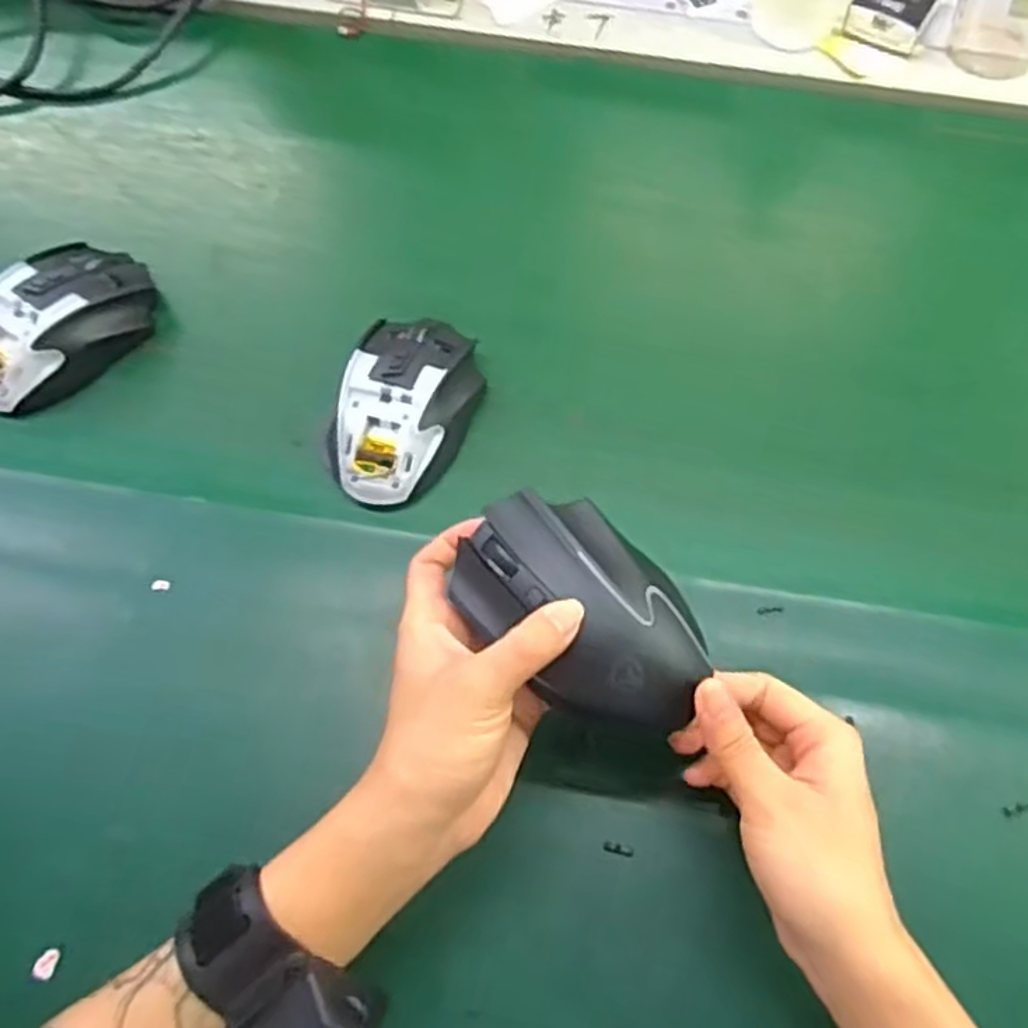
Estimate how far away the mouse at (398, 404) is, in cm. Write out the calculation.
Opposite edges: (402, 321), (402, 508)
Real size ≈ 10.4 cm
Apparent size = 508 − 321 = 187 px
Focal length ≈ 860 px
Depth = focal length × real size ÷ apparent size = 860 × 10.4 ÷ 187 = 47.8 cm
